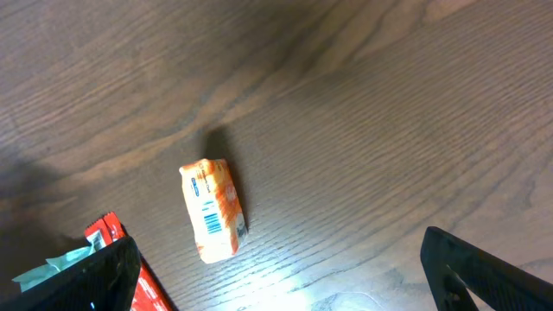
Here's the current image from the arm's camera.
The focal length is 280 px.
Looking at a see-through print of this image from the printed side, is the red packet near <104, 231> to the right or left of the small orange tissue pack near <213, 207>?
Left
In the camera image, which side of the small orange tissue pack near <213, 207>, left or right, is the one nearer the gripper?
Right
